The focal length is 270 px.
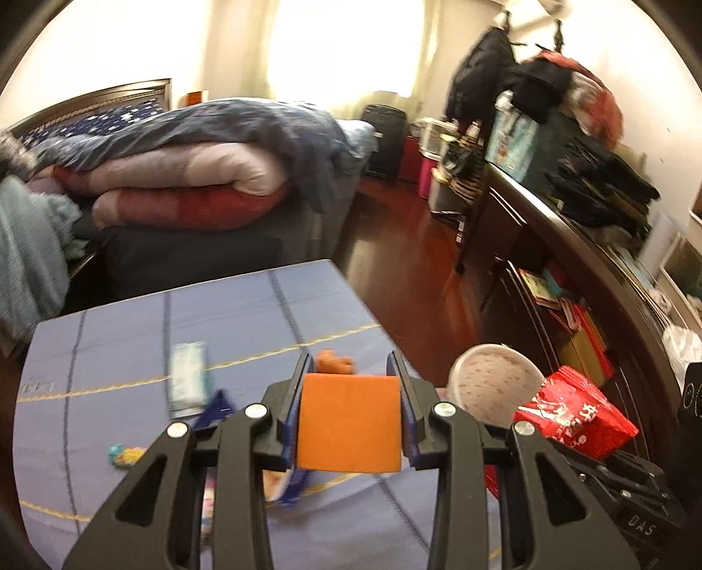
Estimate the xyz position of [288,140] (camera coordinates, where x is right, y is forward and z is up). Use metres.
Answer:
(-0.104, 0.380, 0.245)

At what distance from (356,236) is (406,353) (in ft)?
2.73

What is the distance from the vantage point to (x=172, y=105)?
1.82 m

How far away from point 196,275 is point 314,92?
2.74 m

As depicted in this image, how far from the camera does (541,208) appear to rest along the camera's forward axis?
26.17 inches

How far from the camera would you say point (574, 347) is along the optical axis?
57.5 centimetres

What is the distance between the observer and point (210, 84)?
7.018 feet

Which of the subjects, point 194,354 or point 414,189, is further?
point 414,189

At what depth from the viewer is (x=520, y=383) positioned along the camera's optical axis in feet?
1.47

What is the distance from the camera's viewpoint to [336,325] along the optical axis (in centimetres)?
34.0

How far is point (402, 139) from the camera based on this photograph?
2.31m

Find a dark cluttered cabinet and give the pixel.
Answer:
(592, 263)

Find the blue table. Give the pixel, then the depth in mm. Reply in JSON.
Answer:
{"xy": [246, 316], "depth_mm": 328}

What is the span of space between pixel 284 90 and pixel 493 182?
250.6 centimetres

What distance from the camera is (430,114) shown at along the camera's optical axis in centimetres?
230.8

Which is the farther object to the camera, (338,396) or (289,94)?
(289,94)

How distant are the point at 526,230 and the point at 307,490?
959 millimetres

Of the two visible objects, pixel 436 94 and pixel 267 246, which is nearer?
pixel 267 246

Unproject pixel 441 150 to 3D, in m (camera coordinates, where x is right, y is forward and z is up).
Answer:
(0.745, 1.950, 1.182)

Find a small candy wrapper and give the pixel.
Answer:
(125, 455)

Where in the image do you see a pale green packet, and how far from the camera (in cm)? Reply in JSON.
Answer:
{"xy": [189, 377], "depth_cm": 23.1}
